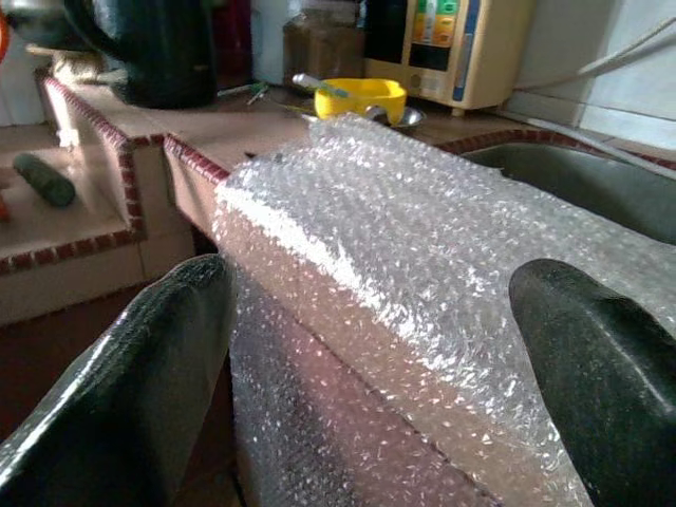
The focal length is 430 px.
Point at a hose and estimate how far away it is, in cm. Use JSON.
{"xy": [597, 66], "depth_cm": 61.0}
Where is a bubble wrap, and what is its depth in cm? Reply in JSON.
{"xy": [391, 242], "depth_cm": 26.4}
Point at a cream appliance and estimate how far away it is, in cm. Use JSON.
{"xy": [451, 52], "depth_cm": 60.0}
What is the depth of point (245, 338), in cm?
38.6
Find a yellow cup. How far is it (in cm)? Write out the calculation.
Pixel: (381, 87)
Endpoints: (315, 96), (404, 103)
Span in pixels = sqrt((404 - 315)**2 + (103 - 96)**2) = 89 px
Actual span ~ 10.2 cm
Distance from the camera = focal length * actual span / span in pixels = 430 * 10.2 / 89 = 49.3 cm
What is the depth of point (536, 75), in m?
0.677
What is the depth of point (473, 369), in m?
0.189
